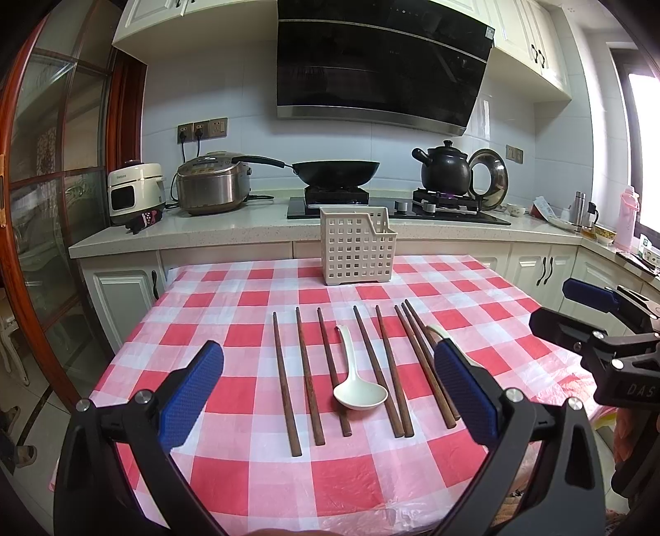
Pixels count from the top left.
Operator: what's the real distance the rice cooker located at (213, 188) to the wok located at (334, 171)
Use a full sentence.
Robot: Measured in 3D, the distance from the rice cooker located at (213, 188) to the wok located at (334, 171) is 398 millimetres.
Operator: What's the depth to the red-and-white checked table located at (231, 388)? Use a full sentence.
Robot: The z-distance from the camera to the red-and-white checked table located at (231, 388) is 260 millimetres.
Operator: Which sits further from the lens, the white spoon located at (357, 388) or the wok located at (334, 171)? Use a full sentence.
Robot: Between the wok located at (334, 171) and the white spoon located at (357, 388), the one lying at greater depth is the wok.
Operator: What is the distance between the counter located at (206, 231) and the white perforated holder located at (357, 252), measured point to point? Use a full sentence.
Robot: Measured in 3D, the distance from the counter located at (206, 231) to the white perforated holder located at (357, 252) is 372 millimetres.
Operator: Can you estimate how far the white spoon located at (357, 388) is from the black kettle located at (446, 171)? Use a full sentence.
Robot: A string stretched from the black kettle located at (446, 171) to the white spoon located at (357, 388) would measure 868 millimetres.
Operator: How much depth separates the white perforated holder located at (357, 252) from the black kettle located at (446, 171)? Use a full sentence.
Robot: The depth offset of the black kettle located at (446, 171) relative to the white perforated holder located at (357, 252) is 338 millimetres.
Operator: Which is farther from the spot the photo was taken from, the rice cooker located at (213, 188) or the counter located at (206, 231)? Use a full sentence.
Robot: Of the rice cooker located at (213, 188) and the counter located at (206, 231), the one farther from the camera is the rice cooker.
